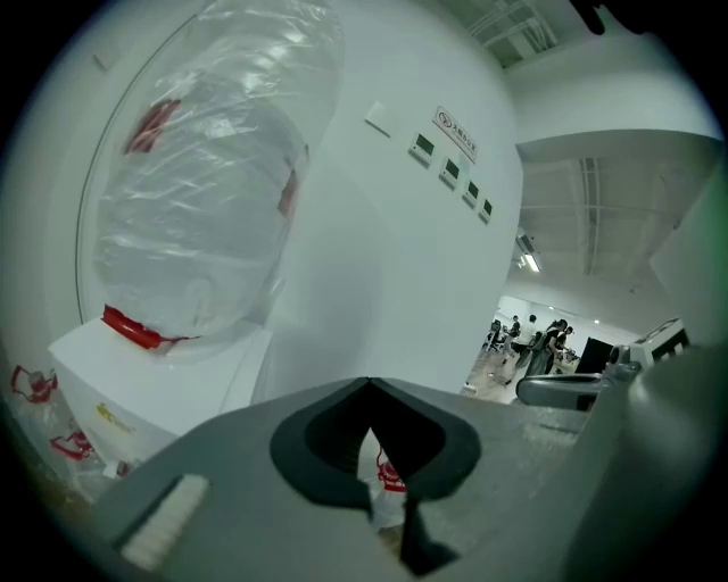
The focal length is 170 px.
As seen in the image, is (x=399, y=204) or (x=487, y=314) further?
(x=487, y=314)

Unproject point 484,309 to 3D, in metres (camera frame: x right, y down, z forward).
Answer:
(0.576, 0.089, 0.738)

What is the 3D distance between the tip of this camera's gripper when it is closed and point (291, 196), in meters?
0.234

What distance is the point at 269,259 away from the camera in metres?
0.220

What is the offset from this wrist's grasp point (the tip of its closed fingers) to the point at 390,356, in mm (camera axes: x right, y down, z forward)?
(74, 161, 432)

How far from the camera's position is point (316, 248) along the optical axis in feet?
1.230

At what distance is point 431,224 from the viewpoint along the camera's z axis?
49.4 centimetres

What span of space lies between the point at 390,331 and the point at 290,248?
364 mm

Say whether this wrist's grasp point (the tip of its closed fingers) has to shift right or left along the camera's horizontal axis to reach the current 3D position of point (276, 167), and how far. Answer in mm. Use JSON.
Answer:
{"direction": "left", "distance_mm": 102}

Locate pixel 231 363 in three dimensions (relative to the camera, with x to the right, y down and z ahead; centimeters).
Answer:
(-17.7, 9.5, 18.3)

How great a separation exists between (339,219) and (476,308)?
2.274 ft

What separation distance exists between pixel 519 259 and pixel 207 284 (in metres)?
5.349

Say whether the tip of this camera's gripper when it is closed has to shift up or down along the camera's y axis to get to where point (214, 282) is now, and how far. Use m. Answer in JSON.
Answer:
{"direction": "up", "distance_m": 0.063}

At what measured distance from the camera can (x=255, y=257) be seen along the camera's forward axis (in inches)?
7.29

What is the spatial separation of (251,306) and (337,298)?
0.215m

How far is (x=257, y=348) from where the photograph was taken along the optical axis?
0.251m

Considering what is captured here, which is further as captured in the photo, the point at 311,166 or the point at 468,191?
the point at 468,191

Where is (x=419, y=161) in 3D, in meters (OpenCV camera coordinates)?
(0.159, -0.386, 0.427)

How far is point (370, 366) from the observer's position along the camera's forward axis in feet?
1.697

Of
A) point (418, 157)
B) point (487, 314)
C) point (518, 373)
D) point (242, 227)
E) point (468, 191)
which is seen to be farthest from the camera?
point (518, 373)

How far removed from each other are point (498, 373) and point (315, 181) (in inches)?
185.87

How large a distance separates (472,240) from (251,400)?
0.776 m

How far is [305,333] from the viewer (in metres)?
0.407

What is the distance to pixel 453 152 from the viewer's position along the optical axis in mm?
466

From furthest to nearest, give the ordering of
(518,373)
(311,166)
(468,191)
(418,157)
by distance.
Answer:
1. (518,373)
2. (468,191)
3. (418,157)
4. (311,166)

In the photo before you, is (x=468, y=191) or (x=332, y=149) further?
(x=468, y=191)

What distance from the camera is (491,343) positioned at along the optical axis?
3.927 metres
